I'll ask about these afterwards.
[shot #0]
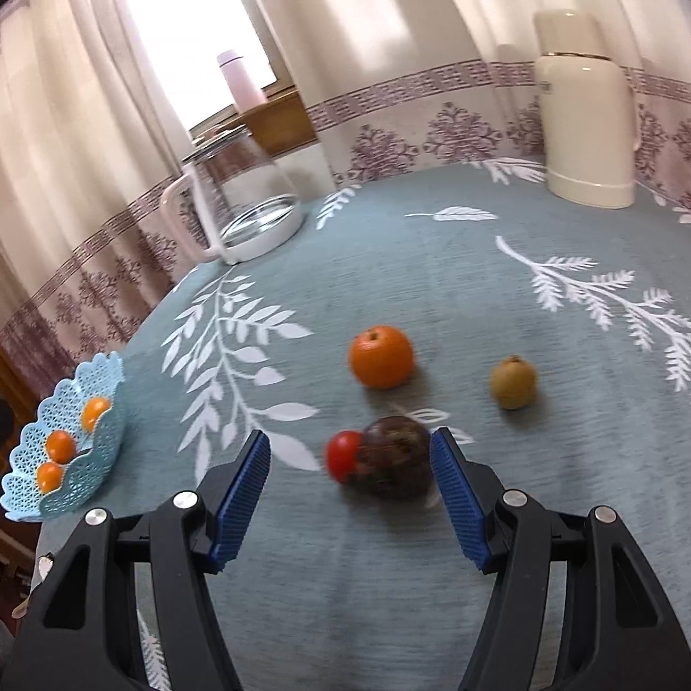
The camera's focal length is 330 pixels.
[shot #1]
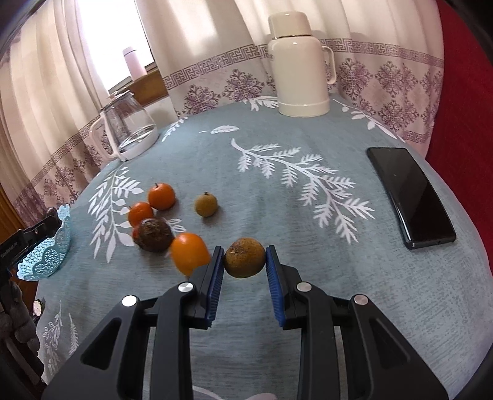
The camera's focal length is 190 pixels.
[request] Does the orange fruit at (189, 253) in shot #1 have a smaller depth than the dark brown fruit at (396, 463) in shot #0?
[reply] nope
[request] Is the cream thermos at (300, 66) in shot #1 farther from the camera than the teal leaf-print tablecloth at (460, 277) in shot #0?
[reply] yep
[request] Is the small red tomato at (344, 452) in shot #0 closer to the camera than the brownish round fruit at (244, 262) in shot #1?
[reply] nope
